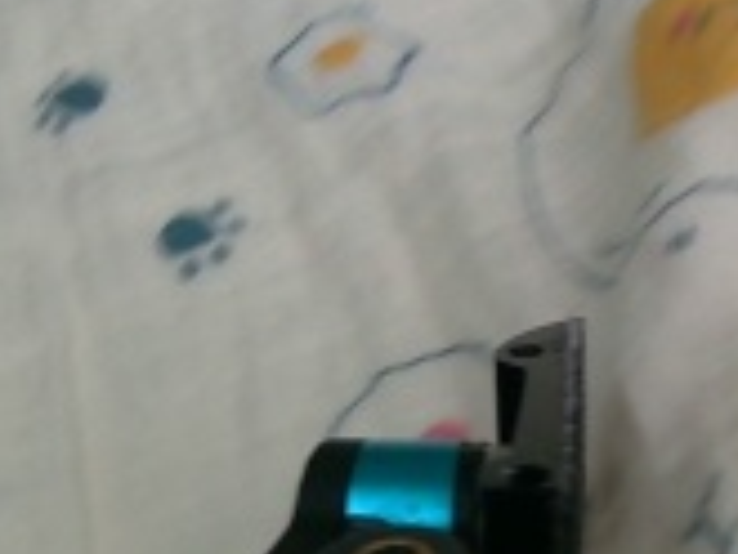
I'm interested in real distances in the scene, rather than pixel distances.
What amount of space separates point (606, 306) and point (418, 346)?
0.032m

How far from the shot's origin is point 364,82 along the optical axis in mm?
198

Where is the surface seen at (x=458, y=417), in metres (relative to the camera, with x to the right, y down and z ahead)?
(0.014, 0.021, 0.147)

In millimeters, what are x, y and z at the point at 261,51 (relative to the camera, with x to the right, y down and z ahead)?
(-20, -45, 210)

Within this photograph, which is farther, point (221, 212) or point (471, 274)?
point (221, 212)

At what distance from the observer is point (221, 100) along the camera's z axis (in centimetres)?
20.5

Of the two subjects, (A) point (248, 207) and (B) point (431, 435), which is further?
(A) point (248, 207)

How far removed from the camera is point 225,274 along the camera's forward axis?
179 mm

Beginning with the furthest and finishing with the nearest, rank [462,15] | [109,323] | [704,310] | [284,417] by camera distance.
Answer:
[462,15], [109,323], [284,417], [704,310]

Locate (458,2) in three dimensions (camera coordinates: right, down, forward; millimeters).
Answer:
(19, -56, 206)

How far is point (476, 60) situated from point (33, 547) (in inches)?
4.56

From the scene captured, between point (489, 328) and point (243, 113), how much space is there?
0.237 feet

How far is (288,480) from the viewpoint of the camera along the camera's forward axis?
5.99 inches

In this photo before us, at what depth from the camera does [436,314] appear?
16.3 cm

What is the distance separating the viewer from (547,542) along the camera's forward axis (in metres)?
0.072

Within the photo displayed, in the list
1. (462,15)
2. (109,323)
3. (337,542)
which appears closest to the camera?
(337,542)

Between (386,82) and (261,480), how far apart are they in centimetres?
8.4

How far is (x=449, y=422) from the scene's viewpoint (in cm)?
14.8

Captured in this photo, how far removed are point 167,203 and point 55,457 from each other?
5.1 cm

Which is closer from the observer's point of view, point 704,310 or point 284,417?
point 704,310

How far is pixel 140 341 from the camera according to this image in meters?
0.175

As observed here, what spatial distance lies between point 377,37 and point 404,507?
0.465ft

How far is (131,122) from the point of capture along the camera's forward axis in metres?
0.207
